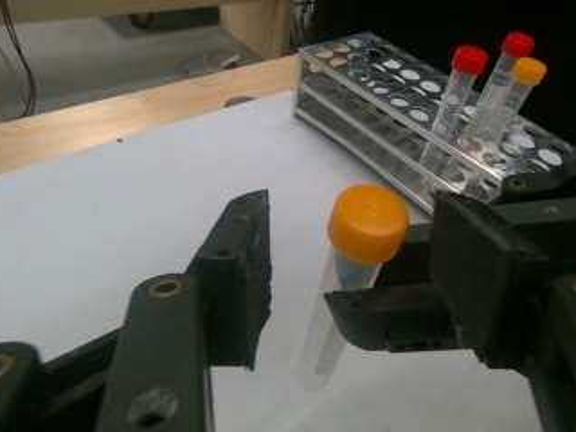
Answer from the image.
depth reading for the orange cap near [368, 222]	10.3 centimeters.
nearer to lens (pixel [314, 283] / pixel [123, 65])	Pixel [314, 283].
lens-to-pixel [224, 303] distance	7.7 centimeters.
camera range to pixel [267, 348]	23.9 centimeters.
